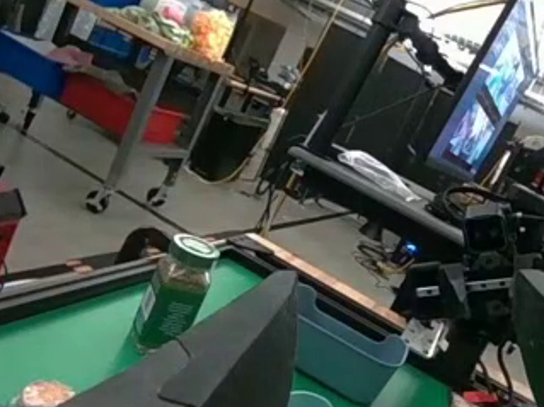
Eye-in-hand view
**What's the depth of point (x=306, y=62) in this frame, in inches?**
211.4 inches or so.

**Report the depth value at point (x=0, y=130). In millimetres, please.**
The camera is 3817 millimetres from point (x=0, y=130).

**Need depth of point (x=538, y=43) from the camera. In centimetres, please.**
Approximately 142.5 centimetres.

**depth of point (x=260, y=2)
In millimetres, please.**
Roughly 5382 millimetres from the viewpoint.

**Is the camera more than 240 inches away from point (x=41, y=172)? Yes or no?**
no

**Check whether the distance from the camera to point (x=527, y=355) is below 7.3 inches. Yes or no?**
yes

